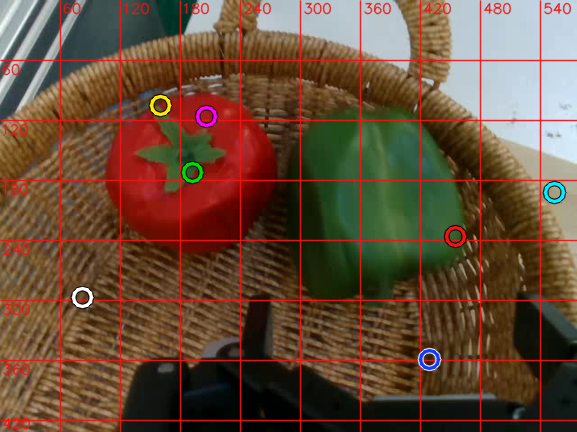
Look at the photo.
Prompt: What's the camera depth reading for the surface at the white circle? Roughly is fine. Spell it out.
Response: Eleven inches.

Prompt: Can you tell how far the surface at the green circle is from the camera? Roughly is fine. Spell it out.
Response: Nine inches.

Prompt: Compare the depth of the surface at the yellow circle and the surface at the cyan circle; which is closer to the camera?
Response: The surface at the yellow circle.

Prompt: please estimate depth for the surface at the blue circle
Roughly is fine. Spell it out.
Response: Ten inches.

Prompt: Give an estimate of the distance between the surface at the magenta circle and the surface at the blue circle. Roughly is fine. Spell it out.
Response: Six inches.

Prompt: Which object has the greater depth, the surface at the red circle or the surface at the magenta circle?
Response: The surface at the magenta circle.

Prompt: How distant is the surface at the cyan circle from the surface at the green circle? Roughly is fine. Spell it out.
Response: Eight inches.

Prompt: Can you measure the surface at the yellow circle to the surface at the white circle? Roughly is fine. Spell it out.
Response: Four inches.

